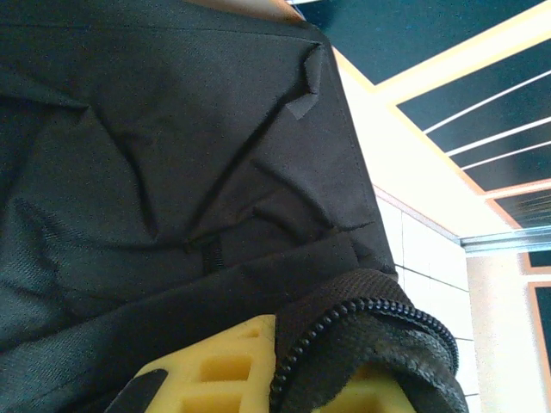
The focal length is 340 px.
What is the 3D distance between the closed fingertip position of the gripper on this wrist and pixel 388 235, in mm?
491

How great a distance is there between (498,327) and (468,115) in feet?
1.912

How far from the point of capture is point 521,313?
2.391 feet

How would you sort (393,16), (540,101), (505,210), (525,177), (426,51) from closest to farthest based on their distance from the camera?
1. (393,16)
2. (426,51)
3. (540,101)
4. (525,177)
5. (505,210)

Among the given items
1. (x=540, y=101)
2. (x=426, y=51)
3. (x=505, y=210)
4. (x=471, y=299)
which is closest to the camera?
(x=426, y=51)

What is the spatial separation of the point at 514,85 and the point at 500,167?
0.190 meters

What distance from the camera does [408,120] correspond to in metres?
0.409

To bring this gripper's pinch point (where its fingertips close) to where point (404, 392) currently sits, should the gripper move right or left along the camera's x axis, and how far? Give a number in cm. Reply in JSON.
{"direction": "right", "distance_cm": 2.1}

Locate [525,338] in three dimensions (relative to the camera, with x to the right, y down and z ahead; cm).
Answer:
(53.1, 27.5, 71.1)

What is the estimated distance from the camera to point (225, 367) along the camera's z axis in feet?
0.238

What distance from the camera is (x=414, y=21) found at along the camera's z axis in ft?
0.932

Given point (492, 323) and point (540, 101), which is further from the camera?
point (492, 323)

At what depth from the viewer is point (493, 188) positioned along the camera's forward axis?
0.566 meters

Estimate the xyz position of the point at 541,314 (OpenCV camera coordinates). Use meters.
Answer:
(0.560, 0.221, 0.704)

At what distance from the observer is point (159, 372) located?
0.064m

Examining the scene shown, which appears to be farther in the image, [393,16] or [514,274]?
[514,274]

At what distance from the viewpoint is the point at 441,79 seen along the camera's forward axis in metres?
0.343

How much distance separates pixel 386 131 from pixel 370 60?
0.410ft

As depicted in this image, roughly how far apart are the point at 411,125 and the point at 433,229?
0.340 m

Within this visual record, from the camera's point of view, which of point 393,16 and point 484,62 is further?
point 484,62

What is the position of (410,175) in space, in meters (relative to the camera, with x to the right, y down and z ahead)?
(0.216, -0.053, 0.539)

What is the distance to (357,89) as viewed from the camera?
0.366m

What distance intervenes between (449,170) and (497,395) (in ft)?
1.748

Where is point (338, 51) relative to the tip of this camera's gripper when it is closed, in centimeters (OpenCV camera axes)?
(6.0, -18.3, 22.6)

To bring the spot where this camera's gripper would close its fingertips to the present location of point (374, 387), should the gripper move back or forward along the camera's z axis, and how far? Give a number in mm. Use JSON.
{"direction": "back", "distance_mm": 35}

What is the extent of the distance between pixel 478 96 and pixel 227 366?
1.316ft

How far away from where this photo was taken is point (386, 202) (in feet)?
1.854
